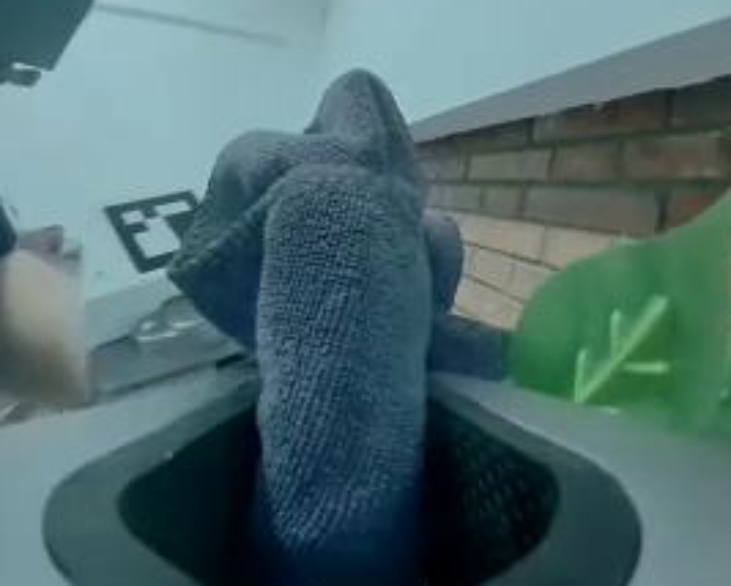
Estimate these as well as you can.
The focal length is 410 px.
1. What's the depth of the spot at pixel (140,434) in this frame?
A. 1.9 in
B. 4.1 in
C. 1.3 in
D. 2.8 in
D.
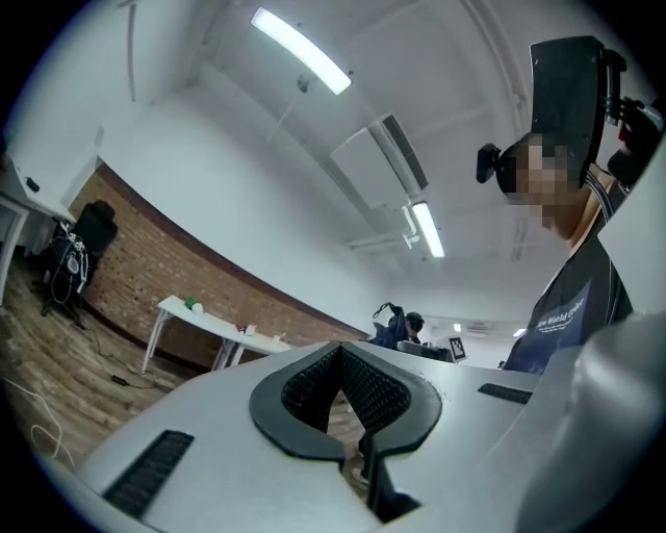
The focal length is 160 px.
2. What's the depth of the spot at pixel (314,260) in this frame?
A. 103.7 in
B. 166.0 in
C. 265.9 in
A.
